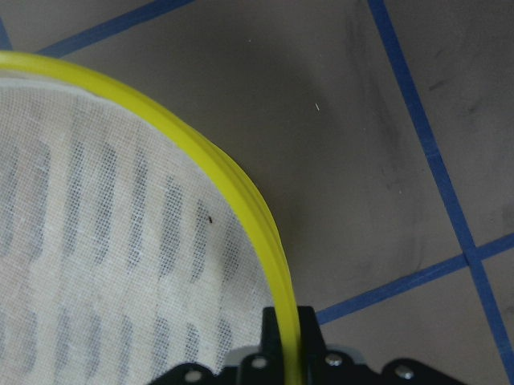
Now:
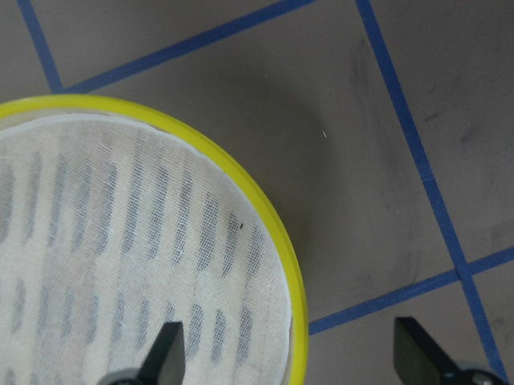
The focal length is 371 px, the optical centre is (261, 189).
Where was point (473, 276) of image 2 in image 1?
[483, 261]
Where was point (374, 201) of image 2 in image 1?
[372, 181]
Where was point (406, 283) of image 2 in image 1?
[410, 273]
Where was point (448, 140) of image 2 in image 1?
[454, 108]
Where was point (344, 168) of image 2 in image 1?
[337, 144]
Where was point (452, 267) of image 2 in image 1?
[460, 252]
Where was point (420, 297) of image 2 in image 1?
[425, 288]
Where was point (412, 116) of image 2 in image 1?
[413, 81]
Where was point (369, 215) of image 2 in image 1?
[366, 197]
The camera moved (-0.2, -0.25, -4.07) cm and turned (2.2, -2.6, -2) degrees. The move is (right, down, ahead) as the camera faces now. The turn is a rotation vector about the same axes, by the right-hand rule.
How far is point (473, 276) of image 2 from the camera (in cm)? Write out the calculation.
Same point in image 1: (483, 261)
Lens distortion: small
Without the rotation = (483, 261) rotated by (-2.2, 2.6, 2) degrees = (506, 287)
Shift in x = 506 - 473 = 33 px
Pixels from centre = 506 - 261 = 245 px
Depth = (focal length × move right - pixels from centre × move ahead) / shift = (371 × (-0.2) - 245 × (-4.07)) / 33 = (-74.2 - (-997.15)) / 33 = 922.95 / 33 = 28.0 cm
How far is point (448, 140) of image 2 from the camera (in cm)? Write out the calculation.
Same point in image 1: (454, 108)
Lens distortion: small
Without the rotation = (454, 108) rotated by (-2.2, 2.6, 2) degrees = (477, 128)
Shift in x = 477 - 448 = 29 px
Pixels from centre = 477 - 261 = 216 px
Depth = (focal length × move right - pixels from centre × move ahead) / shift = (371 × (-0.2) - 216 × (-4.07)) / 29 = (-74.2 - (-879.12)) / 29 = 804.92 / 29 = 27.8 cm
